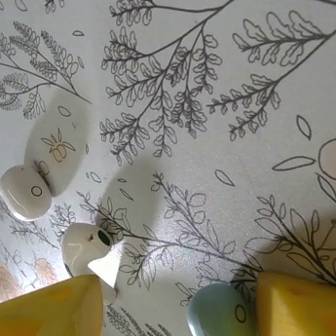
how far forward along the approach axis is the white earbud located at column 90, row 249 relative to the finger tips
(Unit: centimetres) 2.7
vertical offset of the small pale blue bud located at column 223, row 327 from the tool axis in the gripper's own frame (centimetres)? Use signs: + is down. 0.4
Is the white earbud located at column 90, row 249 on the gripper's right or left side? left
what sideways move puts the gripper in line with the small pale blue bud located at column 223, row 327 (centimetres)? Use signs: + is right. 1.0
